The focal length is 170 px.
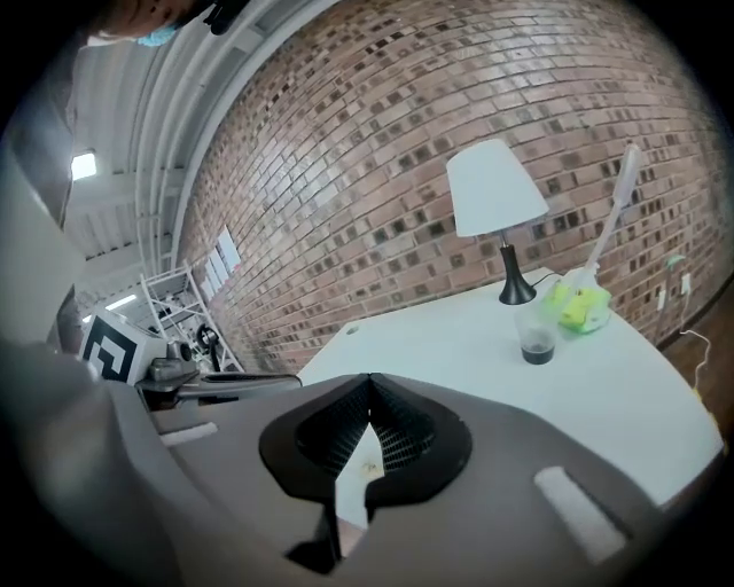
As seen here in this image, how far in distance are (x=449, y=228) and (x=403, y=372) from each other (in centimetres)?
43.4

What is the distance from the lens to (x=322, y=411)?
6.0 centimetres

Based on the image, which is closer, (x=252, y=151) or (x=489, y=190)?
(x=489, y=190)

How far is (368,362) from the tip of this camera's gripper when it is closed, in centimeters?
33.2

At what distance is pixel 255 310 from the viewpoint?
3.634ft

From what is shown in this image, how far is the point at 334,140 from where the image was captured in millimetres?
520

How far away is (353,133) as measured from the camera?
487 millimetres

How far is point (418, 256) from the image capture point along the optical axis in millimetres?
566

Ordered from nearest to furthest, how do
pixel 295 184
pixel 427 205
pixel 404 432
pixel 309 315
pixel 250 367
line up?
pixel 404 432 < pixel 427 205 < pixel 295 184 < pixel 309 315 < pixel 250 367

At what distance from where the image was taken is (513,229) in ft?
1.374

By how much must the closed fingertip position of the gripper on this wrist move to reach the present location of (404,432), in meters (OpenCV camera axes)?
(0.023, 0.014, -0.040)

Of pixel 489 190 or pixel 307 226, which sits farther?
pixel 307 226

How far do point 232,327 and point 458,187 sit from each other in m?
2.012

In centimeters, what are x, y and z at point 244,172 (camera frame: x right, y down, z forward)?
(-69.4, -65.0, 73.1)

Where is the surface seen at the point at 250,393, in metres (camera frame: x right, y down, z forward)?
(-0.094, 0.083, 0.108)

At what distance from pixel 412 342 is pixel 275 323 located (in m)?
0.968

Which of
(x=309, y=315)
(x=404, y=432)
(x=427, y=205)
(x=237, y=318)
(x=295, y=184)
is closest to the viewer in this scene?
(x=404, y=432)

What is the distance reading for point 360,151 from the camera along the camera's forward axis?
50.6 centimetres

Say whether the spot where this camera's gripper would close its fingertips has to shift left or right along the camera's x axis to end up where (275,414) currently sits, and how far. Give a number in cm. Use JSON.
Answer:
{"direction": "left", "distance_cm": 2.9}

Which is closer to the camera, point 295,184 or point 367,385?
point 367,385

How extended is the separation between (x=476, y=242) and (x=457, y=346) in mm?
342

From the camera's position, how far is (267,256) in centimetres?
85.6

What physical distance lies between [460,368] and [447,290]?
1.139 feet

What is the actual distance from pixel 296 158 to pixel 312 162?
0.097 meters

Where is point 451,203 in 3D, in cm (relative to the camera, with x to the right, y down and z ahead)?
(24.9, -26.1, 46.7)

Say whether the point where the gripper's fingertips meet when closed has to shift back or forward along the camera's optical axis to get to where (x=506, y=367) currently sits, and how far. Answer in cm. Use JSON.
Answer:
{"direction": "forward", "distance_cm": 10.8}

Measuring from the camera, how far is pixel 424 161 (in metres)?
0.449
